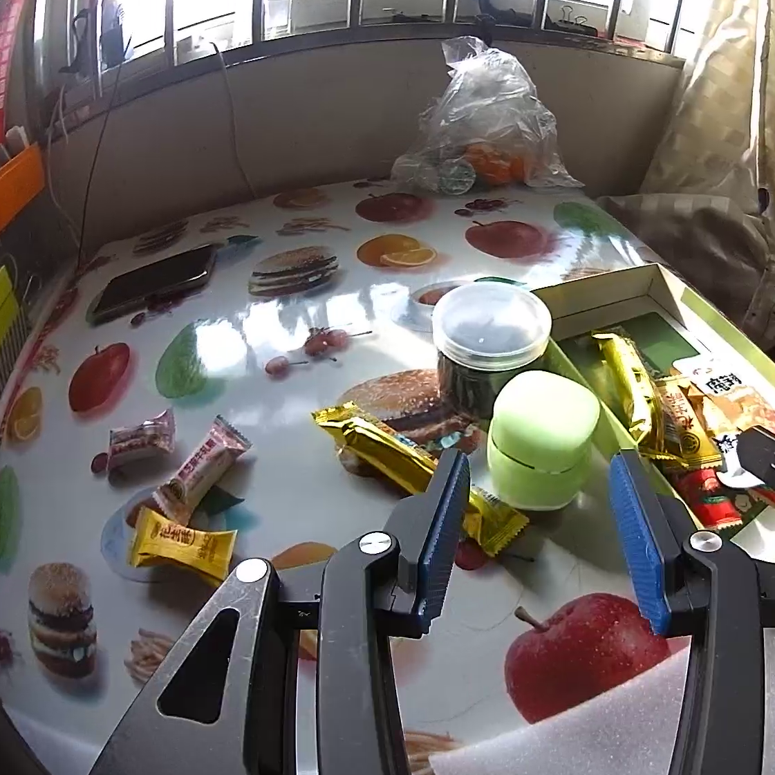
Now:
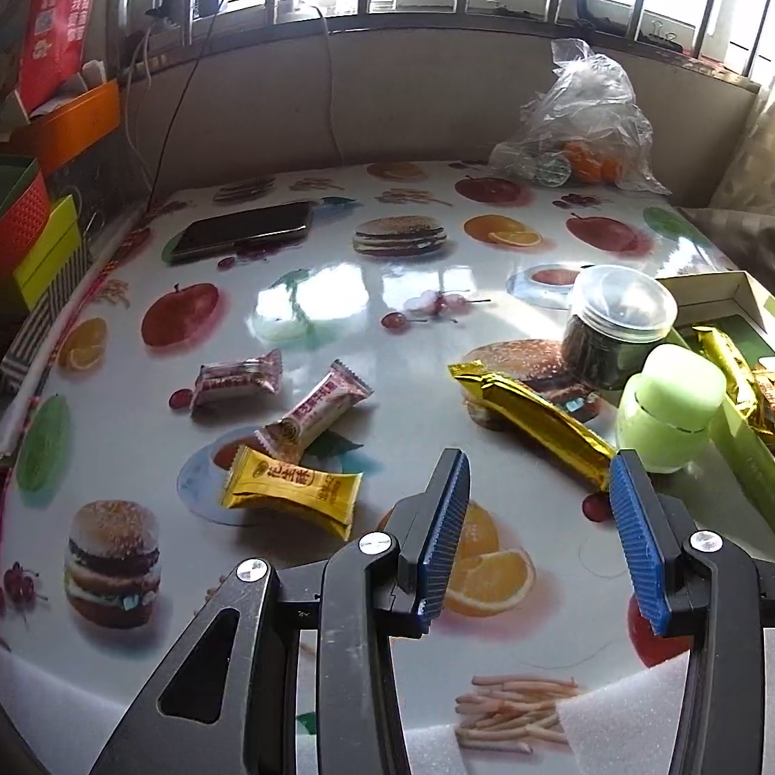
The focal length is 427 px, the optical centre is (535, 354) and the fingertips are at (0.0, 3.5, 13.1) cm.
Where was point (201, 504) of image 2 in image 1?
[120, 563]
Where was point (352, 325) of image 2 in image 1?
[240, 374]
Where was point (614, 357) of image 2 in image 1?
[487, 385]
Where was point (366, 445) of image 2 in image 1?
[246, 499]
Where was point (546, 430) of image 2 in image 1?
[409, 475]
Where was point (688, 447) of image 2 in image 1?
[562, 486]
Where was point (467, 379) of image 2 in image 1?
[330, 426]
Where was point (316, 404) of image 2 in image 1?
[198, 463]
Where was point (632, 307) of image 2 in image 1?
[496, 330]
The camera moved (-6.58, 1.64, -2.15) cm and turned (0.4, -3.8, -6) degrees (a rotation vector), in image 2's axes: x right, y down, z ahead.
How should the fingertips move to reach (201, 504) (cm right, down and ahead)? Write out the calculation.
In image 1: (120, 563)
Lens distortion: too large to triangulate
Depth ~ 17.4 cm
Right of the camera ~ -18.8 cm
Down from the camera ~ 8.5 cm
Offset = (right, down, depth) - fingertips = (-18.8, 8.5, 17.4) - (0.0, 3.5, 13.1) = (-18.8, 5.0, 4.3) cm
Would closing now pinch that exact spot? no
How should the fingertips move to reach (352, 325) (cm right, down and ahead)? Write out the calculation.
In image 1: (240, 374)
Lens distortion: too large to triangulate
Depth ~ 29.4 cm
Right of the camera ~ -13.4 cm
Down from the camera ~ -2.1 cm
Offset = (right, down, depth) - fingertips = (-13.4, -2.1, 29.4) - (0.0, 3.5, 13.1) = (-13.4, -5.6, 16.3) cm
Would closing now pinch that exact spot? no
